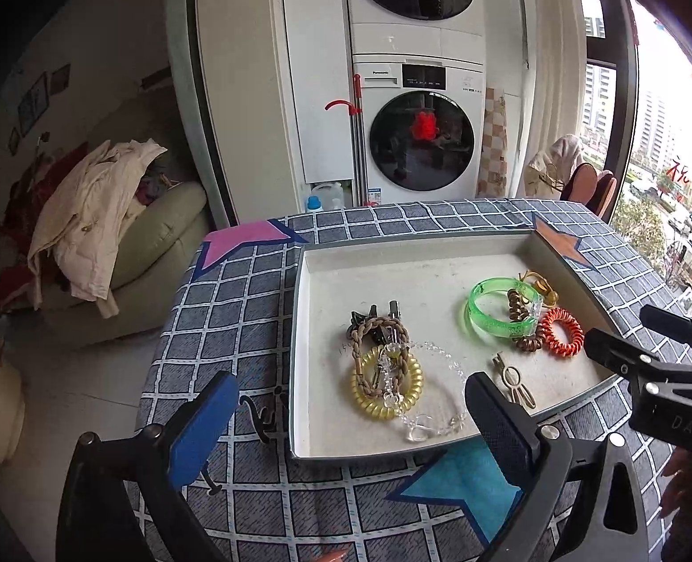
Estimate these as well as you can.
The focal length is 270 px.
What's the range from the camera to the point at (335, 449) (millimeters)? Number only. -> 159
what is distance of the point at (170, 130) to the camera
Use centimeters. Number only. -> 83.4
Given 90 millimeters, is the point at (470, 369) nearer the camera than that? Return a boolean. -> False
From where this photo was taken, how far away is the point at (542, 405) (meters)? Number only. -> 0.159
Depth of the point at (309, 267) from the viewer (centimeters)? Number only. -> 29.8
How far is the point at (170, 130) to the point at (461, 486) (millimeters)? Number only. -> 1317
